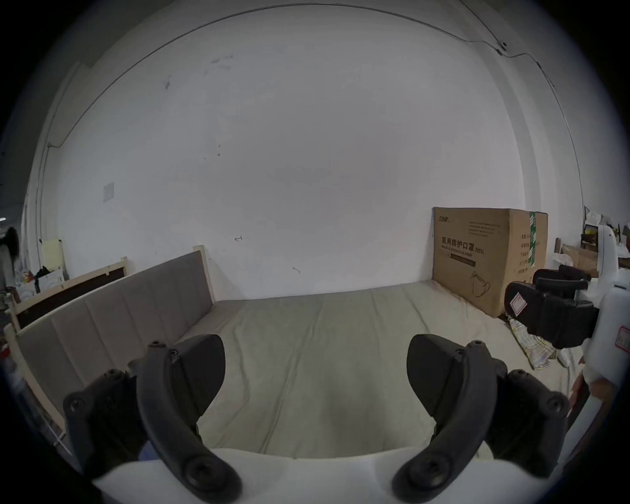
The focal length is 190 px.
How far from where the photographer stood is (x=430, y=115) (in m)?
0.887

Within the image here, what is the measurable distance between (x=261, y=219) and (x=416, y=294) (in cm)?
99.1

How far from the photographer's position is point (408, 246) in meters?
1.096

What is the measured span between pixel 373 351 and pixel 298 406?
318 mm

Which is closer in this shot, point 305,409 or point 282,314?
point 305,409

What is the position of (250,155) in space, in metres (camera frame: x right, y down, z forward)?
(-0.384, -0.578, 0.963)

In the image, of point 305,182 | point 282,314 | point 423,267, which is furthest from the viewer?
point 423,267

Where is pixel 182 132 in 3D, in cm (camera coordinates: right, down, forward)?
(-92.1, -83.7, 89.4)

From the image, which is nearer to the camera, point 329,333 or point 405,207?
point 329,333

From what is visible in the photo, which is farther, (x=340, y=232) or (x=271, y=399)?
(x=340, y=232)

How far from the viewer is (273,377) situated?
1.609 feet

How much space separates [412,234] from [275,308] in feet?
3.086

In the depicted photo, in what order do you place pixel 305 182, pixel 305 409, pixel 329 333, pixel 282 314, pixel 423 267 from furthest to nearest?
pixel 423 267
pixel 305 182
pixel 282 314
pixel 329 333
pixel 305 409

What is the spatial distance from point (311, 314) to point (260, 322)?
25.1 cm

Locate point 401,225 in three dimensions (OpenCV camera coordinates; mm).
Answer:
(531, -171, 1067)

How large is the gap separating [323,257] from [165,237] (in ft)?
3.631

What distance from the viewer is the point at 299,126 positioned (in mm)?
932

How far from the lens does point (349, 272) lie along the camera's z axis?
1116 mm

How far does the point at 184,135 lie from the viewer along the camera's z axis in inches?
35.48

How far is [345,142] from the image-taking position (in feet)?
3.136

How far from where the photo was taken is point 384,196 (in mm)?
1029

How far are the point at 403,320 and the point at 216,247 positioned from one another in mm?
1111

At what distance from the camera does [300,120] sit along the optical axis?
923mm
